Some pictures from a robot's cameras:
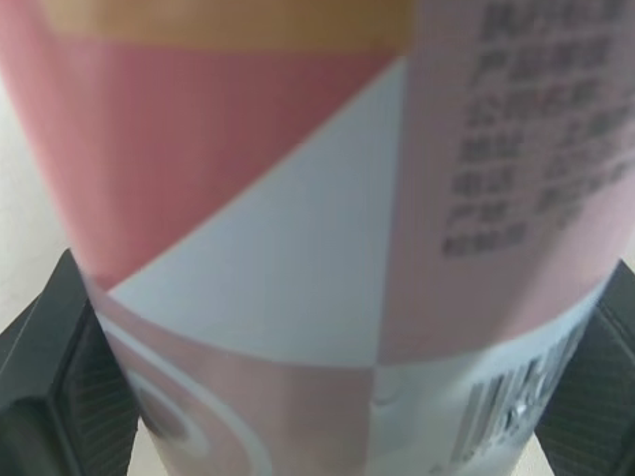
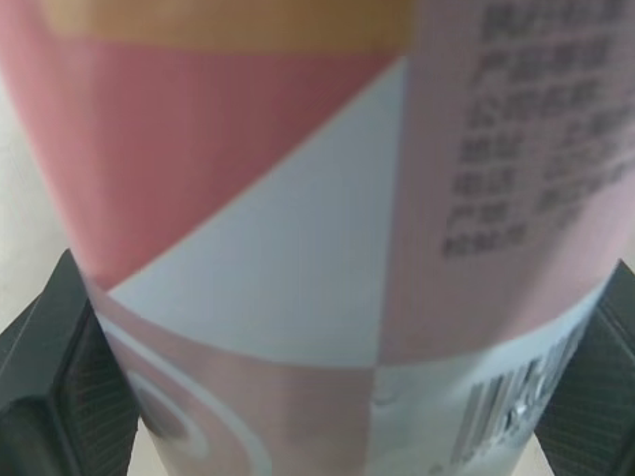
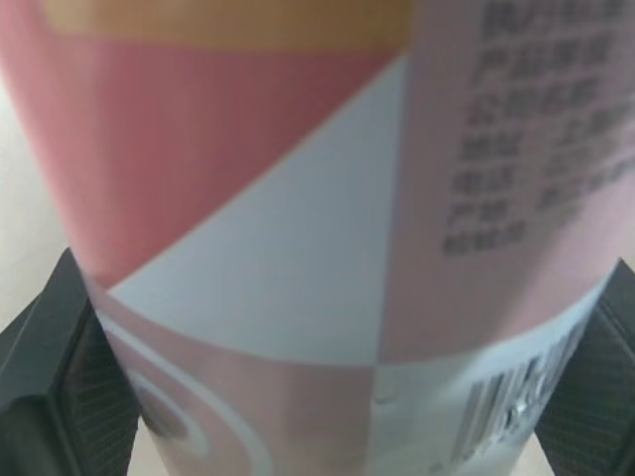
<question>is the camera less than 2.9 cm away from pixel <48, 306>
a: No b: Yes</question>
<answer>a: No</answer>
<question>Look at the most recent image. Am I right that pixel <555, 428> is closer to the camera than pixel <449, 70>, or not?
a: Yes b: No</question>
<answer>b: No</answer>
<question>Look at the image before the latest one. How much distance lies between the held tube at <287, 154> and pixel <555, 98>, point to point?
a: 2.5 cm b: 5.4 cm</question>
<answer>a: 2.5 cm</answer>
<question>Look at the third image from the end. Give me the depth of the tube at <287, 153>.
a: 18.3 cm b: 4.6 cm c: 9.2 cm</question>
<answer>b: 4.6 cm</answer>
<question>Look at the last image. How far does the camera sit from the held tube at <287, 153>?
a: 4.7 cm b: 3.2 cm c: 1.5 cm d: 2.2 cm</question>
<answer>a: 4.7 cm</answer>
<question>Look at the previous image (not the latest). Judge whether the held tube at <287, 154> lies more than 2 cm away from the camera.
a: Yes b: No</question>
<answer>a: Yes</answer>
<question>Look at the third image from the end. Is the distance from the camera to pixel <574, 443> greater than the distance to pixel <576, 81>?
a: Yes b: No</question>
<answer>a: Yes</answer>
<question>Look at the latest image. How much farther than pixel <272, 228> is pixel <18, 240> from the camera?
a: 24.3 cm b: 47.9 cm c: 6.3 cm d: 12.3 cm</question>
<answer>c: 6.3 cm</answer>
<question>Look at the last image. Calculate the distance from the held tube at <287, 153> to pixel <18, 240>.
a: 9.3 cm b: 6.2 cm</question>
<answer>a: 9.3 cm</answer>
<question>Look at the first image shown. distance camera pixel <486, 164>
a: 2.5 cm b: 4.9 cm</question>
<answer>b: 4.9 cm</answer>
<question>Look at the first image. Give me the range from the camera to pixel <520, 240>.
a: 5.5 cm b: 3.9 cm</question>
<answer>a: 5.5 cm</answer>
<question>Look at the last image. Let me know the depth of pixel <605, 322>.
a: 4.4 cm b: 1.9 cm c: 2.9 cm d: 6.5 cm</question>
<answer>d: 6.5 cm</answer>
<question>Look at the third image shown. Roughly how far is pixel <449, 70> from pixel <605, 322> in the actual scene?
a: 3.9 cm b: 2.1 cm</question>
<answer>a: 3.9 cm</answer>
